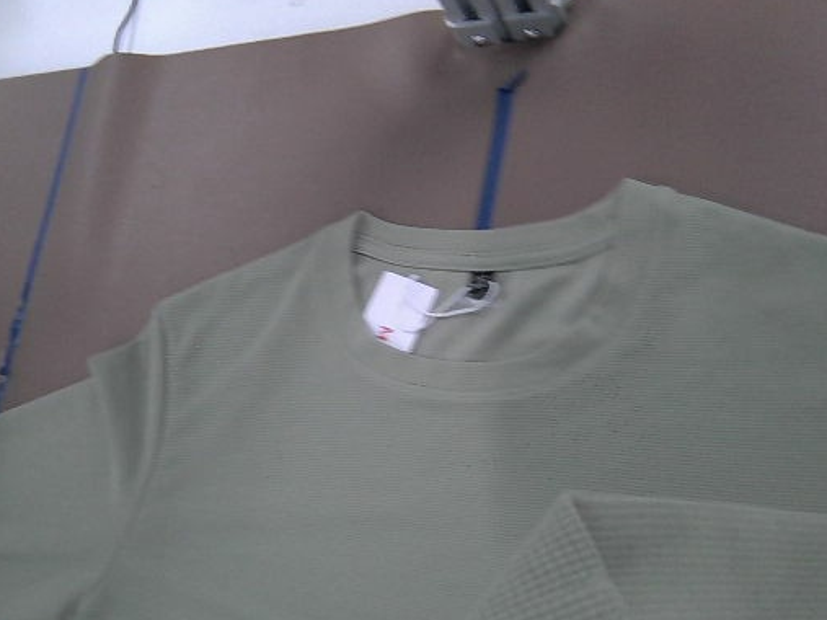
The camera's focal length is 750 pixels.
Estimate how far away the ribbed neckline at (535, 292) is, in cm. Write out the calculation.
Actual span ≈ 19.4 cm
Opposite edges: (326, 317), (652, 279)
Span in pixels = √((652 − 326)² + (317 − 279)²) = 328 px
Distance from the camera = focal length × actual span ÷ span in pixels = 750 × 19.4 ÷ 328 = 44.4 cm
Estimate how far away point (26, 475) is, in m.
0.584
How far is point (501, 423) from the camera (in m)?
0.412
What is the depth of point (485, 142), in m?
0.457
